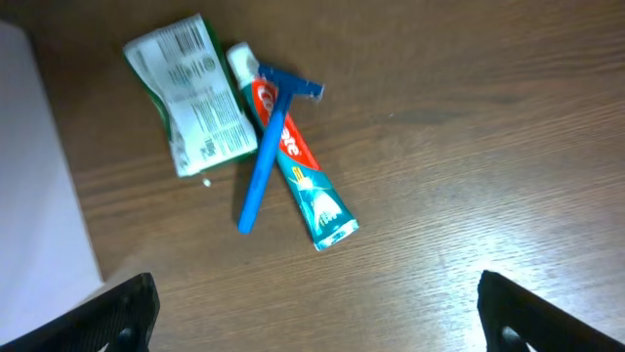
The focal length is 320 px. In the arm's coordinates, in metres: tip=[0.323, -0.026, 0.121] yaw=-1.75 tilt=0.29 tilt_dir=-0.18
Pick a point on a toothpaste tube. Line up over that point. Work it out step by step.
Toothpaste tube: at (303, 171)
Where the gripper would land: (310, 202)
Offset right in the picture ≈ -0.005 m
Offset up in the picture ≈ 0.021 m
Picture right, in the arm's axes = (cos(yaw), sin(yaw)) = (cos(-1.75), sin(-1.75)) = (-0.178, -0.984)
Picture up, in the arm's axes = (-sin(yaw), cos(yaw)) = (0.984, -0.178)
Move = offset right × picture right + offset up × picture up = -0.005 × (-0.178, -0.984) + 0.021 × (0.984, -0.178) = (0.022, 0.001) m
Goal = tip + move = (0.323, -0.026) + (0.022, 0.001) = (0.345, -0.025) m
Length of the move = √(0.022² + 0.001²) = 0.022 m
Already lined up (within 0.02 m)? 0.022 ≥ 0.02, so no
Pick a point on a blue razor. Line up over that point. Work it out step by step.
Blue razor: at (264, 153)
Where the gripper would land: (310, 202)
Offset right in the picture ≈ -0.029 m
Offset up in the picture ≈ 0.034 m
Picture right, in the arm's axes = (cos(yaw), sin(yaw)) = (cos(-1.75), sin(-1.75)) = (-0.178, -0.984)
Picture up, in the arm's axes = (-sin(yaw), cos(yaw)) = (0.984, -0.178)
Move = offset right × picture right + offset up × picture up = -0.029 × (-0.178, -0.984) + 0.034 × (0.984, -0.178) = (0.039, 0.022) m
Goal = tip + move = (0.323, -0.026) + (0.039, 0.022) = (0.362, -0.004) m
Length of the move = √(0.039² + 0.022²) = 0.045 m
Already lined up (within 0.02 m)? 0.045 ≥ 0.02, so no
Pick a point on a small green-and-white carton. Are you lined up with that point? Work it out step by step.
Small green-and-white carton: at (189, 93)
Where the gripper would land: (310, 202)
Offset right in the picture ≈ -0.074 m
Offset up in the picture ≈ 0.070 m
Picture right, in the arm's axes = (cos(yaw), sin(yaw)) = (cos(-1.75), sin(-1.75)) = (-0.178, -0.984)
Picture up, in the arm's axes = (-sin(yaw), cos(yaw)) = (0.984, -0.178)
Move = offset right × picture right + offset up × picture up = -0.074 × (-0.178, -0.984) + 0.070 × (0.984, -0.178) = (0.082, 0.060) m
Goal = tip + move = (0.323, -0.026) + (0.082, 0.060) = (0.405, 0.034) m
Length of the move = √(0.082² + 0.060²) = 0.102 m
Lined up (within 0.02 m)? 0.102 ≥ 0.02, so no
